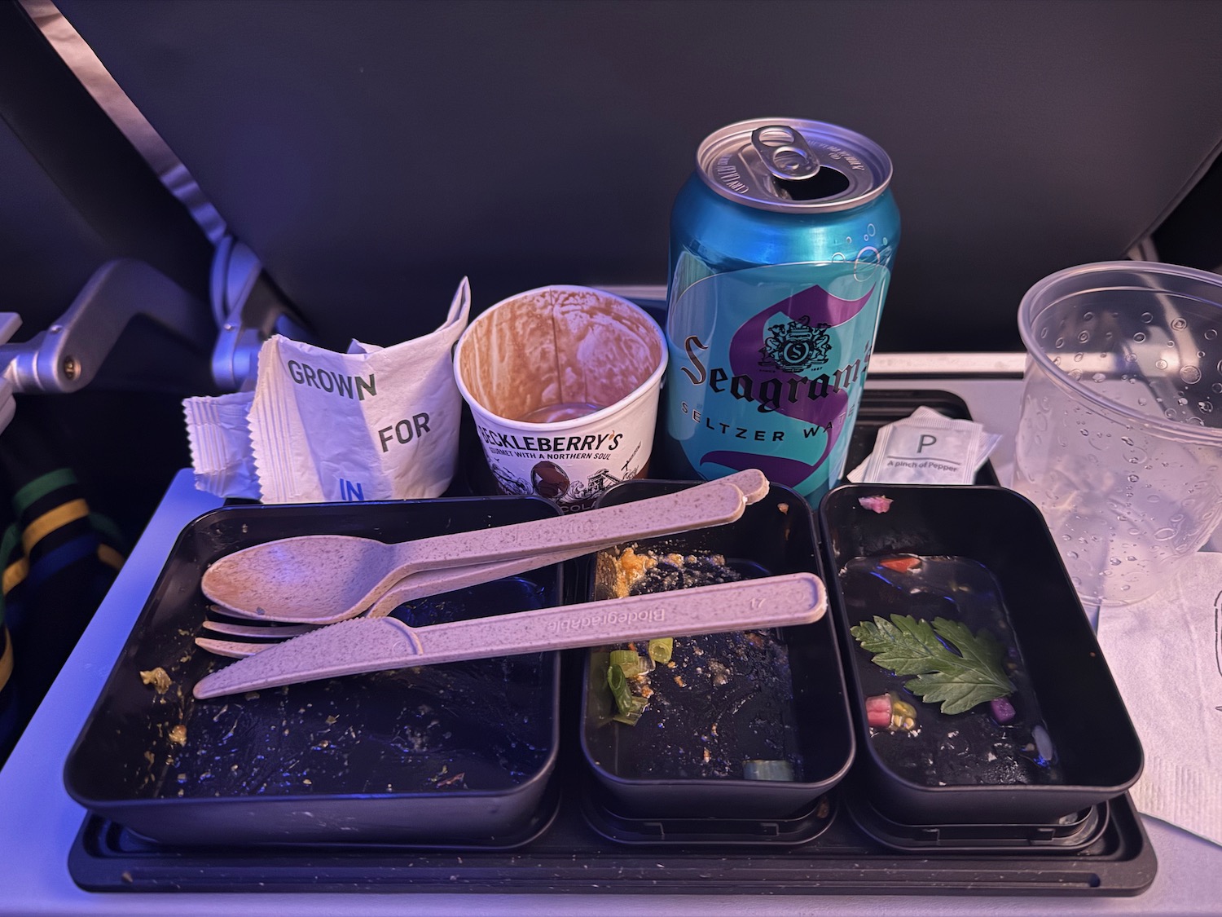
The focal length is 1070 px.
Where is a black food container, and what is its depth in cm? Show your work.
Position in the image: (331, 725)
Endpoints: (78, 740), (555, 685)
Size in pixels = sqrt((555 - 78)^2 + (740 - 685)^2) = 480 px
Physical size ≈ 13.8 cm
Distance = focal length * physical size / size in pixels = 1070 * 13.8 / 480 = 30.8 cm
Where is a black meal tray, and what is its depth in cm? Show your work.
Position in the image: (662, 845)
Endpoints: (68, 867), (1131, 808)
Size in pixels = sqrt((1131 - 68)^2 + (867 - 808)^2) = 1065 px
Physical size ≈ 28.6 cm
Distance = focal length * physical size / size in pixels = 1070 * 28.6 / 1065 = 28.7 cm
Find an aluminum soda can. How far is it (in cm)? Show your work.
Position in the image: (776, 298)
Endpoints: (747, 467), (802, 122)
Size in pixels = sqrt((802 - 747)^2 + (467 - 122)^2) = 349 px
Physical size ≈ 10.4 cm
Distance = focal length * physical size / size in pixels = 1070 * 10.4 / 349 = 31.9 cm
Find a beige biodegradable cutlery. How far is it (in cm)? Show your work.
Position in the image: (522, 632)
Endpoints: (200, 681), (825, 593)
Size in pixels = sqrt((825 - 200)^2 + (681 - 593)^2) = 631 px
Physical size ≈ 17.4 cm
Distance = focal length * physical size / size in pixels = 1070 * 17.4 / 631 = 29.5 cm
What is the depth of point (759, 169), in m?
0.322
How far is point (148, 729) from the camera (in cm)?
30.8
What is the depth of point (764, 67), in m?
0.344
